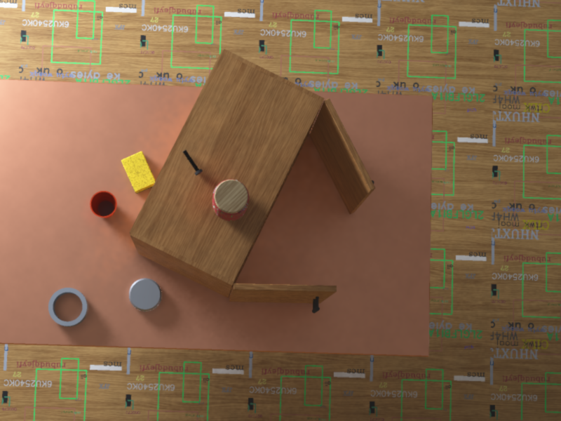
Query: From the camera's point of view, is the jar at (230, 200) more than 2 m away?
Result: Yes
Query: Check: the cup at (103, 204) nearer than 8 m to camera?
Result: Yes
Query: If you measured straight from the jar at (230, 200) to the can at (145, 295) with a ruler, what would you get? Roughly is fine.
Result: About 0.6 m.
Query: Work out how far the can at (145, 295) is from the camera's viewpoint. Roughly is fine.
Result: About 3.8 m from the camera.
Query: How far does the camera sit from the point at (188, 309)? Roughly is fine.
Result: 3.8 m from the camera.
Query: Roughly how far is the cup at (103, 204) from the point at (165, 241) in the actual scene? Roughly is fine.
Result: Approximately 0.5 m.
